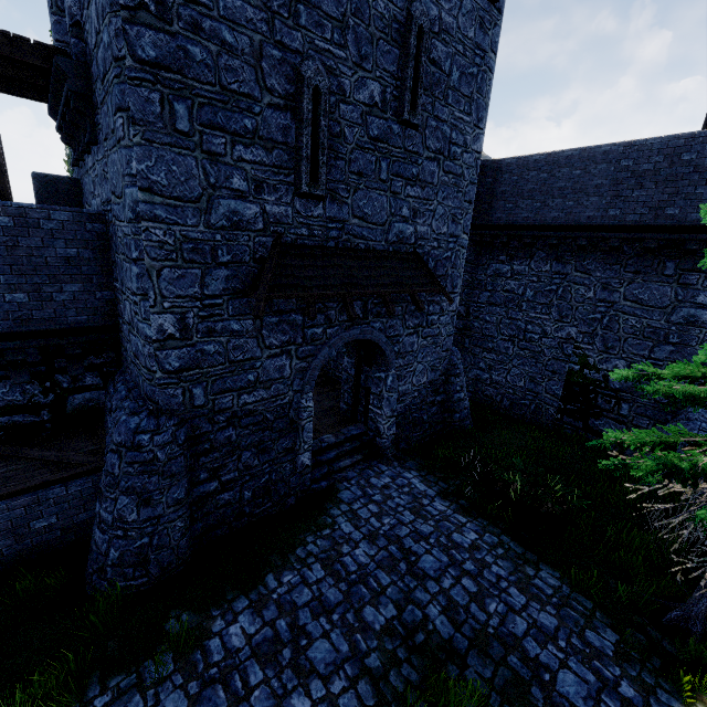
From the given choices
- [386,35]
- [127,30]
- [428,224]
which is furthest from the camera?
[428,224]

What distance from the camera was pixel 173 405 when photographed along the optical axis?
6.96m

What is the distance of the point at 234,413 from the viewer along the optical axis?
7848 millimetres

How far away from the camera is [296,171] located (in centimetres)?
726

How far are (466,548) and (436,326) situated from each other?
6664 millimetres

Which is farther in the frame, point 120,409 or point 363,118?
point 363,118

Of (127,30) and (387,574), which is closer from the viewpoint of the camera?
(127,30)

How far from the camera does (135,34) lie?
5.20 m

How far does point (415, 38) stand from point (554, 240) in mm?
8725

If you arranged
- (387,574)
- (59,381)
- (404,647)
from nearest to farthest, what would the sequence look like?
(404,647) < (387,574) < (59,381)

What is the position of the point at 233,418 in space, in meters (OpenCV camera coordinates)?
(-2.66, 1.43, 7.83)

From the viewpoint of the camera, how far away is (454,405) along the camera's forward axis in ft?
43.8

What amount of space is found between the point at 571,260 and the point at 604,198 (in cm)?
226

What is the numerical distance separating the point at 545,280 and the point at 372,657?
544 inches

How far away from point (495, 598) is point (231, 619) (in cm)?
489

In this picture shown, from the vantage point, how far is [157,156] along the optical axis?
18.7 feet

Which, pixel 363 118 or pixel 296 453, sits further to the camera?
pixel 296 453

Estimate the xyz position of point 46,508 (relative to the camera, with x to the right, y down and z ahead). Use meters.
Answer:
(-6.10, 3.09, 7.04)

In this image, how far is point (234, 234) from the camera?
22.4 feet

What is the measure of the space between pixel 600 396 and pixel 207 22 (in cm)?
1562

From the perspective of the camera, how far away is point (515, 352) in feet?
51.3

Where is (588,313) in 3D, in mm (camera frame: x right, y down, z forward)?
(8840, -1518, 13312)

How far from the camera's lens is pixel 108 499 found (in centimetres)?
655
